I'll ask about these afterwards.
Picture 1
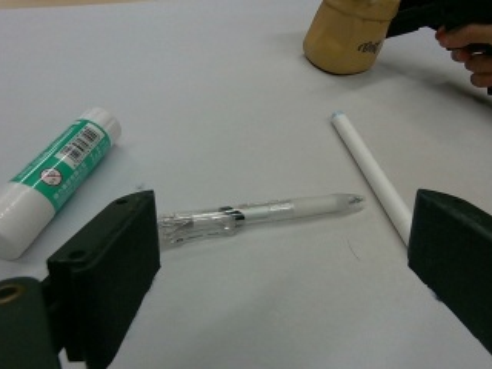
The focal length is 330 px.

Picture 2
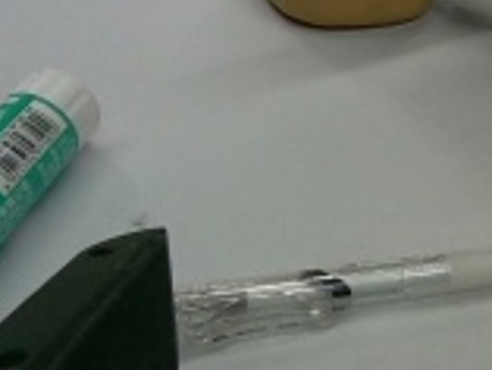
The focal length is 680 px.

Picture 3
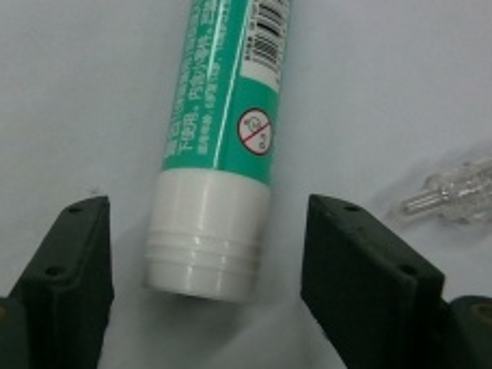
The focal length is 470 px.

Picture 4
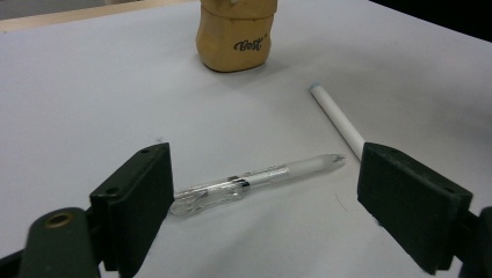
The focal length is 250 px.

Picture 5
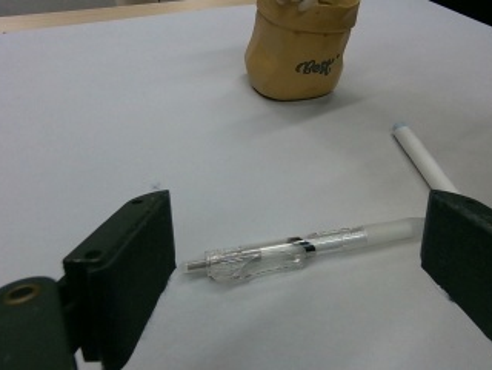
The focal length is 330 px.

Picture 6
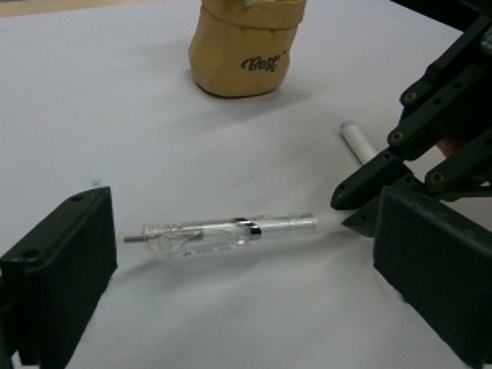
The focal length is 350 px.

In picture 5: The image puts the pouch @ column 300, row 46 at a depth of 0.24 meters.
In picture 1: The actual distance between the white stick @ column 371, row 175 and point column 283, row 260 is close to 0.10 meters.
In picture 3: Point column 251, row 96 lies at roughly 0.10 meters from the camera.
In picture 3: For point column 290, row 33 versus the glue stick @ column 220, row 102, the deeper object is point column 290, row 33.
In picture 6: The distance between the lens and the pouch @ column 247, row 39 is 0.25 meters.
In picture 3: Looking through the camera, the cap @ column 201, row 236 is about 0.09 meters away.
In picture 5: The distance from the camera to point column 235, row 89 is 0.29 meters.
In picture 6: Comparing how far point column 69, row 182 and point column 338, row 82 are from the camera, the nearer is point column 69, row 182.
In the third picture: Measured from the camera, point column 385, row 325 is 0.07 meters away.
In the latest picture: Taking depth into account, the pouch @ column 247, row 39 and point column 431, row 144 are 0.14 meters apart.
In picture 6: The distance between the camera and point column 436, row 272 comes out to 0.08 meters.
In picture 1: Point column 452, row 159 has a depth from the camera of 0.28 meters.
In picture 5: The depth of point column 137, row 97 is 0.27 meters.
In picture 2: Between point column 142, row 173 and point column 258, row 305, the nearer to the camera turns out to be point column 258, row 305.
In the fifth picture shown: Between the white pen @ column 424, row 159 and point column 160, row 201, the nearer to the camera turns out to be point column 160, row 201.
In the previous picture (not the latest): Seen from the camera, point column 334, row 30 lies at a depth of 0.24 meters.
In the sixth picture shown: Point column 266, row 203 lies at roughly 0.21 meters from the camera.
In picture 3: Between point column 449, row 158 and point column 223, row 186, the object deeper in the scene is point column 449, row 158.
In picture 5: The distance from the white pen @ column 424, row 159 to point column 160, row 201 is 0.20 meters.
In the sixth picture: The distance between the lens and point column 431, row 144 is 0.18 meters.
